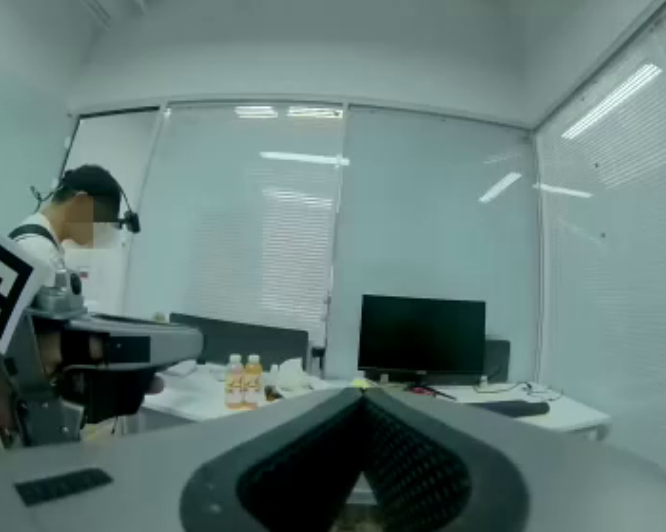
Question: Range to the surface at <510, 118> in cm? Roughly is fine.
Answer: 155 cm

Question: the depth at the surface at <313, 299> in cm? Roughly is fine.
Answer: 155 cm

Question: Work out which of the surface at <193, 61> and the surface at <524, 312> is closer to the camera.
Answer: the surface at <524, 312>

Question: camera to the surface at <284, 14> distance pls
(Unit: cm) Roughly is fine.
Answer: 178 cm

